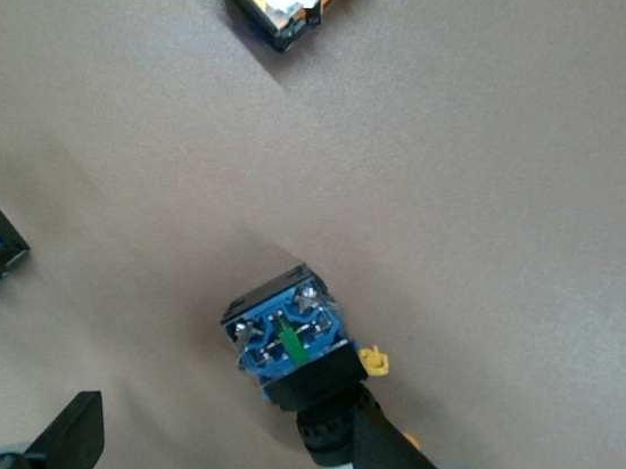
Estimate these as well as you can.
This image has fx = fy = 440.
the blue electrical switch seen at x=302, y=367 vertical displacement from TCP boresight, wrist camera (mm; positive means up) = +25
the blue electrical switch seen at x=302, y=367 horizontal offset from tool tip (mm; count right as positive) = +22
